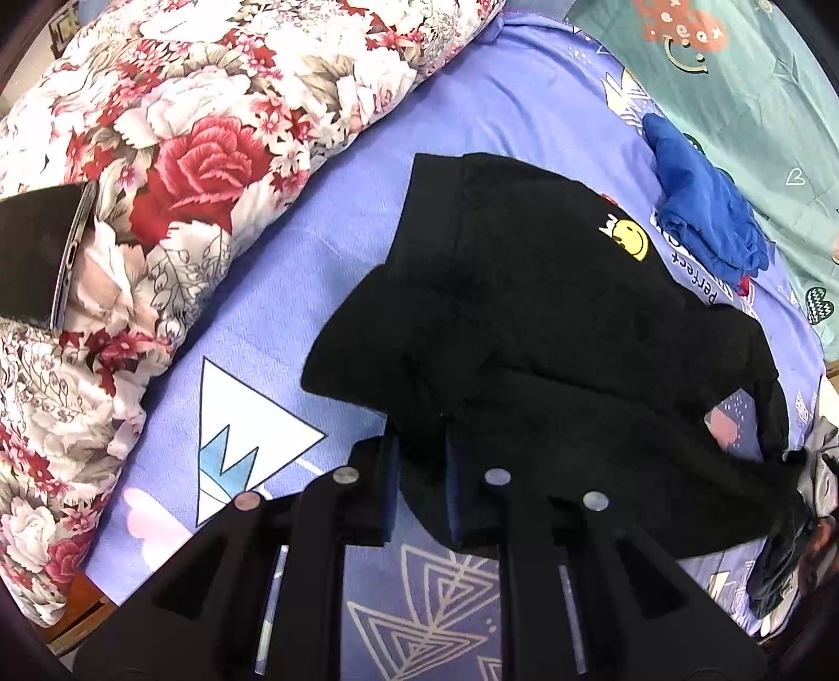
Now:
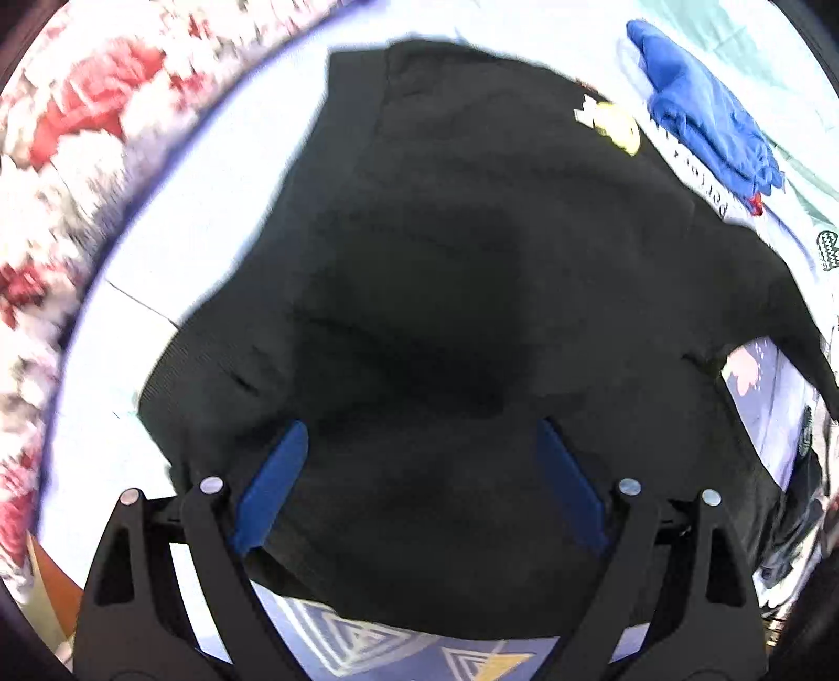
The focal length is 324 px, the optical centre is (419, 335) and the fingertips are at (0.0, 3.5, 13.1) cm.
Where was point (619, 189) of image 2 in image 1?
[628, 290]
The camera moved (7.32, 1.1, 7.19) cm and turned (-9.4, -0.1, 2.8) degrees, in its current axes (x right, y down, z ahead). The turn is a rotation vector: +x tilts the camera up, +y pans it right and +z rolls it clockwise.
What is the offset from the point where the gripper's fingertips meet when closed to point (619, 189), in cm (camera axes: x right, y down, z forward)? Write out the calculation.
Match in image 1: (628, 290)
Lens distortion: too large to triangulate
Depth ≈ 15.3 cm
Right of the camera ≈ 12.1 cm
Down from the camera ≈ -8.8 cm
From the fingertips = (right, down, depth) - fingertips = (12.1, -8.8, 15.3) - (0.0, 3.5, 13.1) = (12.1, -12.3, 2.2) cm
Would the fingertips close on that exact spot? no
